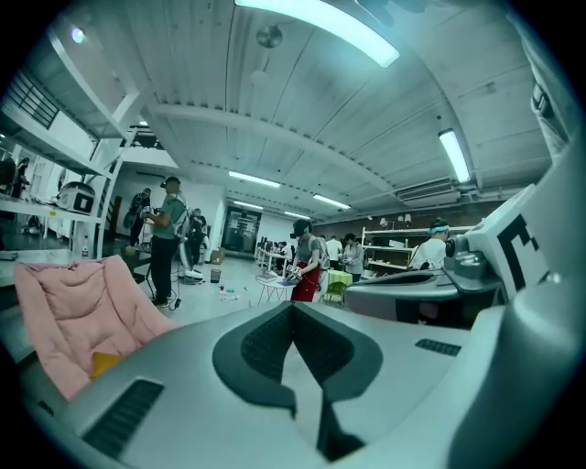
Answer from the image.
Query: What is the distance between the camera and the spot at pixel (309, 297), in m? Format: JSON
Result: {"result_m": 1.477}
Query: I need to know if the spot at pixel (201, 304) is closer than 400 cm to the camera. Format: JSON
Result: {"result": true}
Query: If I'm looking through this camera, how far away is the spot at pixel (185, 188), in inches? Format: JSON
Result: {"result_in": 128.7}
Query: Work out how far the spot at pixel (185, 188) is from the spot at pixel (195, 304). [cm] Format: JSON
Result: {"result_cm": 324.7}
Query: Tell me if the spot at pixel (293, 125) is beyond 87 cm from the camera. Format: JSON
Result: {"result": true}
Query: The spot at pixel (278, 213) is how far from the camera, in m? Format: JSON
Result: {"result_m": 4.562}
